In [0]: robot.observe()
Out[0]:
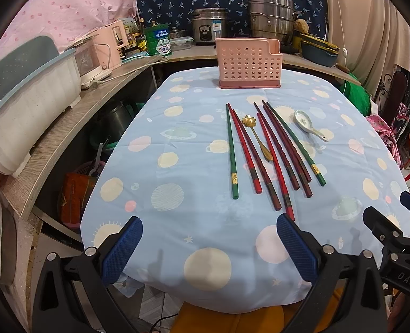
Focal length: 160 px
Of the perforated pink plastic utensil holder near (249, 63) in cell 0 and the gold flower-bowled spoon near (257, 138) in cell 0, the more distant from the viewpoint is the perforated pink plastic utensil holder.
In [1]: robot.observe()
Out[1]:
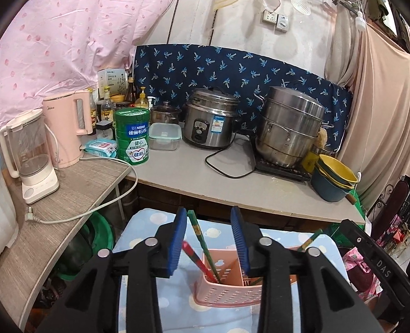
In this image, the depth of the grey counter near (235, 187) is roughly 55.8 centimetres.
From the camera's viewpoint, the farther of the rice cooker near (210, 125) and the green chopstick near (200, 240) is the rice cooker.
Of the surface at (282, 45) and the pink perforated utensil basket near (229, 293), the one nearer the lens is the pink perforated utensil basket near (229, 293).
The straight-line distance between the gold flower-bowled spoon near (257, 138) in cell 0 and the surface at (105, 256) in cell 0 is 27.7 centimetres.
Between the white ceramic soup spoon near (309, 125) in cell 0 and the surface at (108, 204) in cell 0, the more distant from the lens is the white ceramic soup spoon near (309, 125) in cell 0.
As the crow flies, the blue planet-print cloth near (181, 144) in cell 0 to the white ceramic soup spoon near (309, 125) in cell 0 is 26.5 centimetres.
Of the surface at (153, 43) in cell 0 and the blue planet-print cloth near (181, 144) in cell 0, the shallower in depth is the blue planet-print cloth near (181, 144) in cell 0.
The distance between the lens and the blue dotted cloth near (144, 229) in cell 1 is 39.1 centimetres.
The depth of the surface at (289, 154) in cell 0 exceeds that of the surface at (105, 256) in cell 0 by 18.6 centimetres.
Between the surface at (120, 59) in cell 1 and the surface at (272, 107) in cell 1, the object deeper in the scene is the surface at (120, 59) in cell 1.
